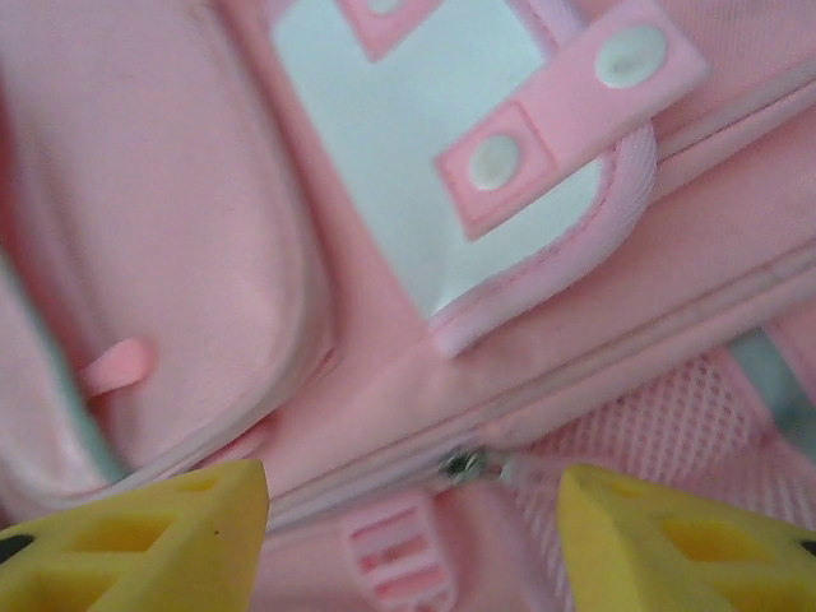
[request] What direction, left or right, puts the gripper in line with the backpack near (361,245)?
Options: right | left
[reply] left
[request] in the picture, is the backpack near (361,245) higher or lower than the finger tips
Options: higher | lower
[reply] higher
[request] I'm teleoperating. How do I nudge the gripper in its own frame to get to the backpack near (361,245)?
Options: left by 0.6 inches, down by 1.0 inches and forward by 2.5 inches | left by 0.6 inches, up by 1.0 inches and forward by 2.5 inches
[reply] left by 0.6 inches, up by 1.0 inches and forward by 2.5 inches
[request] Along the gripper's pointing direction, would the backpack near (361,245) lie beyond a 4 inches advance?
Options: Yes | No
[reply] No
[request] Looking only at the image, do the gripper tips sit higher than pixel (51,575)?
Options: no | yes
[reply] yes
